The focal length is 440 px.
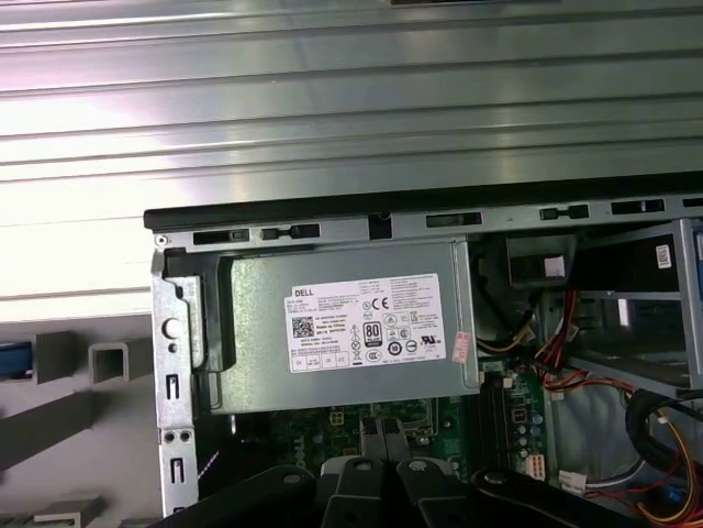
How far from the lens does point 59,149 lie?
37.7 cm

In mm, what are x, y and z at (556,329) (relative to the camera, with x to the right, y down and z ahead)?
(151, 44, 319)

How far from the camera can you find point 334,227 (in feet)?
0.682

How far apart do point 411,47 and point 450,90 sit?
52mm

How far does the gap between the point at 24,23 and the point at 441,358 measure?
0.457m

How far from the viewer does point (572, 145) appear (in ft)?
1.262

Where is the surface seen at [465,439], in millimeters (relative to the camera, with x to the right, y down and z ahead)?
(92, 137, 350)

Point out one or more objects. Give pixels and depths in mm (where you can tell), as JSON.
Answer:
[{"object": "fixture", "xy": [109, 356], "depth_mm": 338}, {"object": "disk", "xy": [10, 359]}]

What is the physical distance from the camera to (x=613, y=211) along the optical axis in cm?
21.2

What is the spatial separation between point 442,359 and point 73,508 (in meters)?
0.327

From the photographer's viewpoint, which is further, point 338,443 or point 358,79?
point 358,79

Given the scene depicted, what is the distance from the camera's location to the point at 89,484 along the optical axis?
35.8cm

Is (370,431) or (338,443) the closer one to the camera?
(370,431)

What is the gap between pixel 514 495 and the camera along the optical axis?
100 mm

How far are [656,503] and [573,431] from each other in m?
0.080

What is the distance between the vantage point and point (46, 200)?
375 mm

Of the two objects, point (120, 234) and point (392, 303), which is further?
point (120, 234)

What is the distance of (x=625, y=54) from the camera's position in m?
0.389
